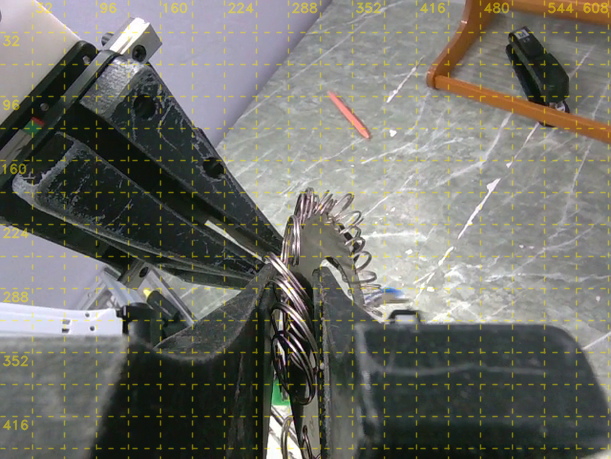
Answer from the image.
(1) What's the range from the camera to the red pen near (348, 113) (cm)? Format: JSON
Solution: {"answer_cm": 65.2}
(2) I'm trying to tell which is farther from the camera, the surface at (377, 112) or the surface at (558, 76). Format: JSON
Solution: {"answer": "surface at (377, 112)"}
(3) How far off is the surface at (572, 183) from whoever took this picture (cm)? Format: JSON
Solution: {"answer_cm": 46.3}
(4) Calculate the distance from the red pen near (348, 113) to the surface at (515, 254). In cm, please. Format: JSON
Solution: {"answer_cm": 35.4}
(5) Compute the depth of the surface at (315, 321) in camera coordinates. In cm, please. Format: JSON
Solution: {"answer_cm": 11.1}
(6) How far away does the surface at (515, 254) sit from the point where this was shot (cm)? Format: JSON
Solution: {"answer_cm": 45.9}
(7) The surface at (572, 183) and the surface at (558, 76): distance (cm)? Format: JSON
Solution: {"answer_cm": 13.3}
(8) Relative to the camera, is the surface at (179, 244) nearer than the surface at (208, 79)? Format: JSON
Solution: {"answer": true}
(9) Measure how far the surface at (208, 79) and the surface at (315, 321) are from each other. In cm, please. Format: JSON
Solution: {"answer_cm": 72.5}
